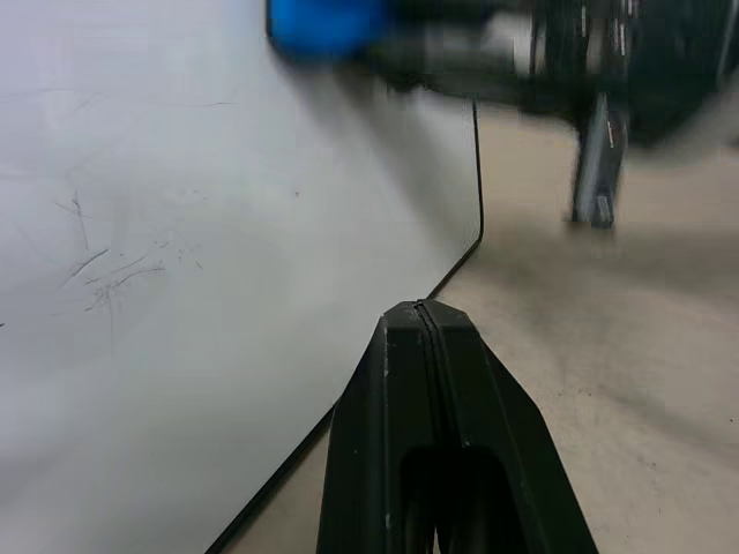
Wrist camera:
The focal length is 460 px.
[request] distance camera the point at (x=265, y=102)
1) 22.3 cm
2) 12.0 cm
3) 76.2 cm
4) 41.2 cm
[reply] 2
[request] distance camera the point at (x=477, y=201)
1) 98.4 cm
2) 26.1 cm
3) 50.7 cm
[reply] 2
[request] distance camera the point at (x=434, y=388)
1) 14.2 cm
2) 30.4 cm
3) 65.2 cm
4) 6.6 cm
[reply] 4
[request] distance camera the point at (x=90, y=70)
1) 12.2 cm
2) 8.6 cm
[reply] 2
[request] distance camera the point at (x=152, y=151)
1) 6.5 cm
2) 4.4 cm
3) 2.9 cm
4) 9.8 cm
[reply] 4
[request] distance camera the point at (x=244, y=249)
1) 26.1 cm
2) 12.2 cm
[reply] 2
